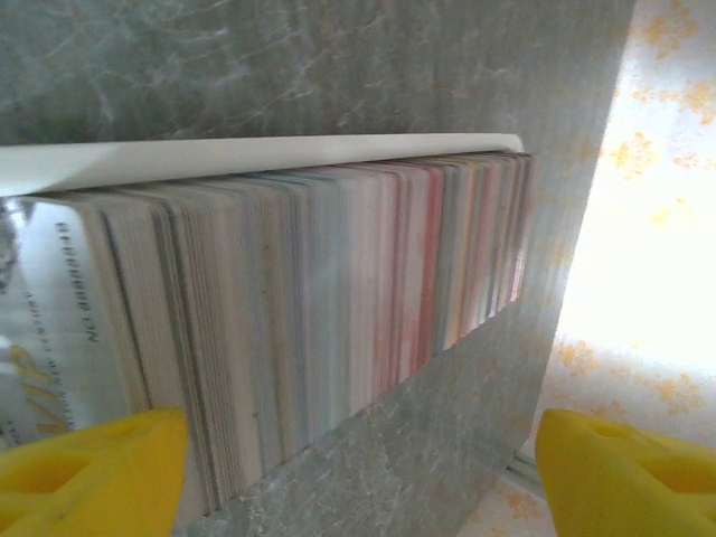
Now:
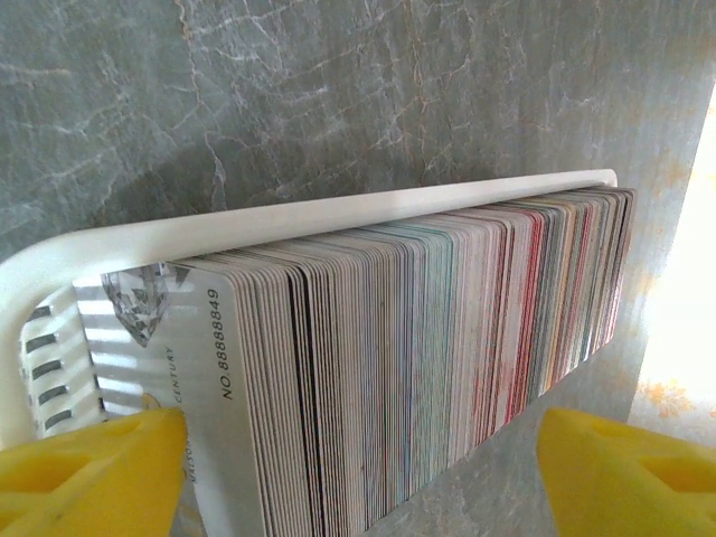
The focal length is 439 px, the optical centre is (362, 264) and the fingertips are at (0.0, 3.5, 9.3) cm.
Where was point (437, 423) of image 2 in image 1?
[337, 371]
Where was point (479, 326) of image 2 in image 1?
[376, 275]
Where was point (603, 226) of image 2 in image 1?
[504, 187]
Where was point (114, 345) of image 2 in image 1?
out of view
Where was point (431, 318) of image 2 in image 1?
[322, 264]
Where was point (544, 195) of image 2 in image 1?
[449, 154]
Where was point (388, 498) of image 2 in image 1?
[287, 444]
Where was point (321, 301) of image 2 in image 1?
[193, 241]
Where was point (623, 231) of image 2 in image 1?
[524, 193]
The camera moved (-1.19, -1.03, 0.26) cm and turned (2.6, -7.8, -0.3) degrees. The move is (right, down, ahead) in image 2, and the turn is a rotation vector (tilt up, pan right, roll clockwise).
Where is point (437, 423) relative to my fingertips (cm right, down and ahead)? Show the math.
Match in image 1: (337, 371)
Lens distortion: small
Without the rotation = (337, 371) rotated by (-2.6, 7.8, 0.3) degrees = (396, 393)
Shift in x = 396 − 437 = -41 px
Pixels from centre = 396 − 362 = 34 px
Depth = (focal length × move right − pixels from centre × move ahead) / shift = (439 × (-1.19) − 34 × 0.26) / (-41) = (-522.41 − 8.84) / (-41) = -531.25 / (-41) = 13.0 cm
Right of the camera = (x − centre x) × depth / focal length = (437 − 362) × 13.0 / 439 = 2.2 cm
Down from the camera = (y − centre y) × depth / focal length = (423 − 264) × 13.0 / 439 = 4.7 cm
From the fingertips = (right, down, depth) − fingertips = (2.2, 4.7, 13.0) − (0.0, 3.5, 9.3) = (2.2, 1.2, 3.7) cm
Would closing now pinch that exact spot? no
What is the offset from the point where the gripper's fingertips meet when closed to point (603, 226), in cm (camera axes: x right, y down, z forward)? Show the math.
Match in image 1: (504, 187)
Lens distortion: small
Without the rotation = (504, 187) rotated by (-2.6, 7.8, 0.3) degrees = (573, 205)
Shift in x = 573 − 603 = -30 px
Pixels from centre = 573 − 362 = 211 px
Depth = (focal length × move right − pixels from centre × move ahead) / shift = (439 × (-1.19) − 211 × 0.26) / (-30) = (-522.41 − 54.86) / (-30) = -577.27 / (-30) = 19.2 cm
Right of the camera ≈ 10.7 cm
Down from the camera ≈ -1.7 cm
From the fingertips = (right, down, depth) − fingertips = (10.7, -1.7, 19.2) − (0.0, 3.5, 9.3) = (10.7, -5.2, 9.9) cm
Would closing now pinch that exact spot? no
